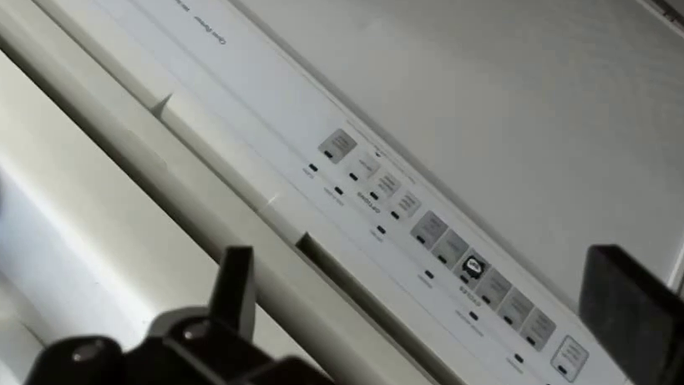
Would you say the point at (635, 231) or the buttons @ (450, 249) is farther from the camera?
The point at (635, 231).
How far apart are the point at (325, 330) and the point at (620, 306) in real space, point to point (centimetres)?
Approximately 20 centimetres.
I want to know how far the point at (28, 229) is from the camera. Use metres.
Approximately 0.32 metres.
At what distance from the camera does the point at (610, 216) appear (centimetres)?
Approximately 49 centimetres.
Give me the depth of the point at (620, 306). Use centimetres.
Approximately 15 centimetres.
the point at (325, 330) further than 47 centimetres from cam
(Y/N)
N.
